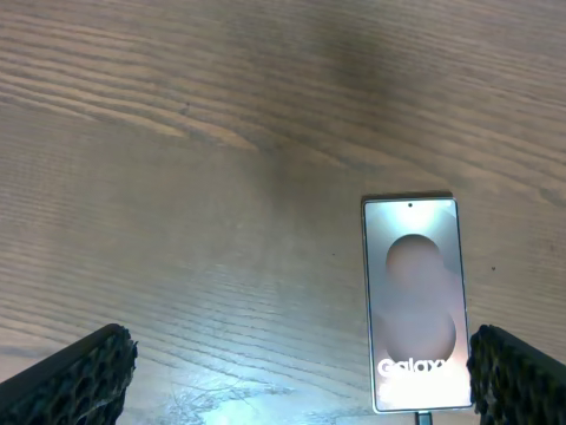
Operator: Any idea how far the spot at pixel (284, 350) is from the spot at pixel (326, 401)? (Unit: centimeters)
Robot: 5.1 centimeters
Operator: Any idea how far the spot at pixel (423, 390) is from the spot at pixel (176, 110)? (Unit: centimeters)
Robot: 29.7 centimeters
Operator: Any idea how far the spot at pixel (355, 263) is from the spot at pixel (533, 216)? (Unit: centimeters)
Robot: 15.6 centimeters
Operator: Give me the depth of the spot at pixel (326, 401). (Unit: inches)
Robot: 11.5 inches
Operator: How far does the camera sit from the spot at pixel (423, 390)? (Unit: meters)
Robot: 0.283 meters
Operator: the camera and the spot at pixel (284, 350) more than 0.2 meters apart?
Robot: yes
